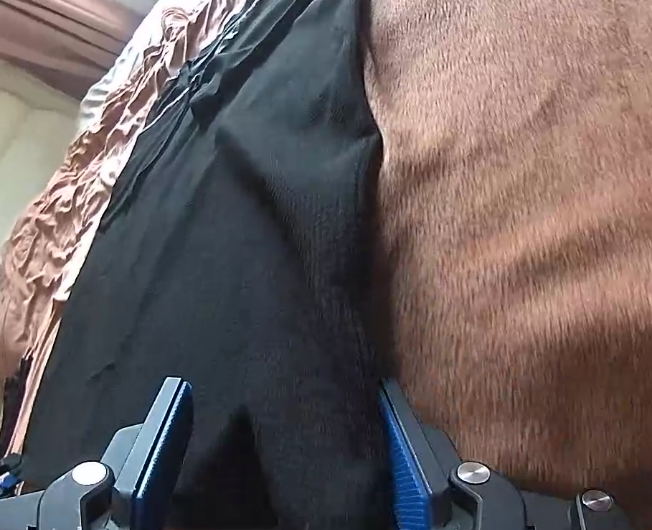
Would you say point (168,407) sits under 2.3 inches away from the camera? Reply YES or NO. NO.
Point (422,475) and point (119,496): distance (inches)? About 2.4 inches.
How far from the camera would you say point (403,322) is (inches)? Close to 6.2 inches.
Tell me how far into the scene point (422,475) sits, measured from the camera. I need it in inches. Around 3.4 inches.
distance camera point (119,496)
I need it in inches. Approximately 2.9 inches.
What depth does the camera see point (468,508) at (inches)? Its depth is about 3.1 inches.
